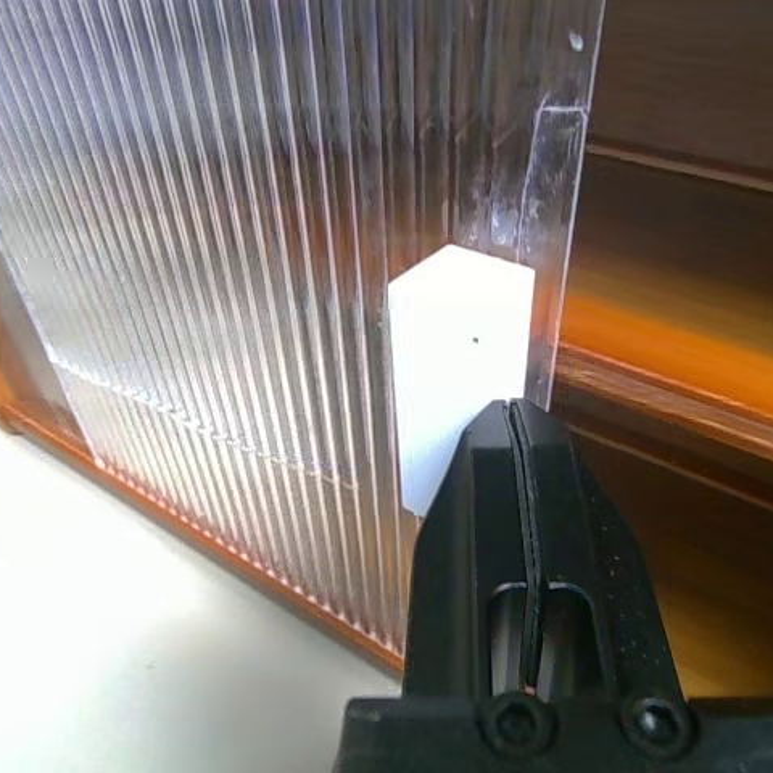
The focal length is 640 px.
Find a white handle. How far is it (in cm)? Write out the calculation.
Position in the image: (454, 358)
Opposite edges: (393, 380), (524, 380)
Span in the image = 524 - 393 = 131 px
Real span: about 2.2 cm
Depth = focal length * real span / span in the image = 640 * 2.2 / 131 = 10.7 cm
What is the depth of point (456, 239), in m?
0.114
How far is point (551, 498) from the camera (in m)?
0.080
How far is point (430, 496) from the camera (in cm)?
11.2
